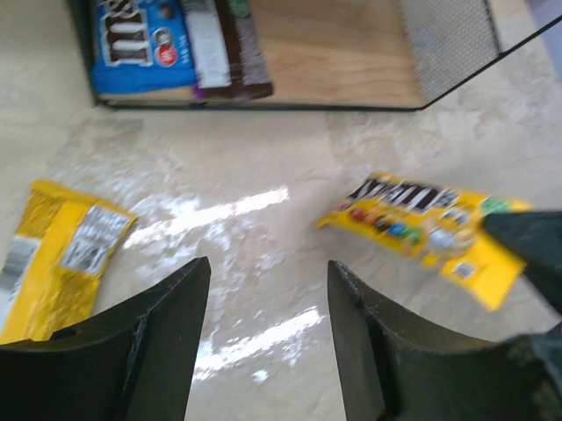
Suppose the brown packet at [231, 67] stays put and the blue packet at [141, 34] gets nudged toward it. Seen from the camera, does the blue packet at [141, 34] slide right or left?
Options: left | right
right
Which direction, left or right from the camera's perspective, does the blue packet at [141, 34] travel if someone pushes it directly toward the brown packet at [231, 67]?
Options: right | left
right
